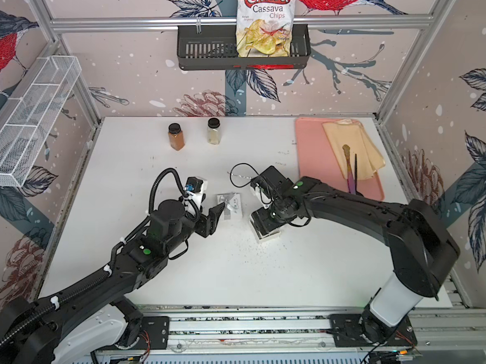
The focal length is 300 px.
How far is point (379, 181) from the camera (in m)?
1.02
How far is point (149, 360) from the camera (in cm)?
71.6
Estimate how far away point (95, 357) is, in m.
0.71
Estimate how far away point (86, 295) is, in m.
0.49
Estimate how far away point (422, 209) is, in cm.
48.2
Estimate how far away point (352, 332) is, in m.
0.74
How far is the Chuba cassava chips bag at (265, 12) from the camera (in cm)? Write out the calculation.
True span ≈ 16.2 cm
Opposite edges: (237, 12), (293, 12)
Apparent span = 293 - 237 = 56 px
Depth = focal length * true span / apparent span = 300 * 16.2 / 56 = 86.8 cm
